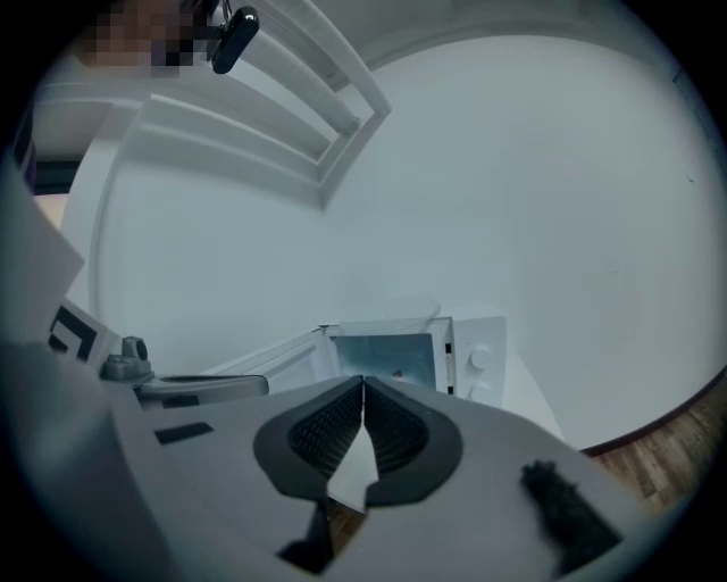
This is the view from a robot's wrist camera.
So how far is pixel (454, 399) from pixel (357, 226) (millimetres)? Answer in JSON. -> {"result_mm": 797}
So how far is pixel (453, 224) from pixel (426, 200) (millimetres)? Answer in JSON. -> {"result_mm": 145}
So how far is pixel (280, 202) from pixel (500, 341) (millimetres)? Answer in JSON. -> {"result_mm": 895}
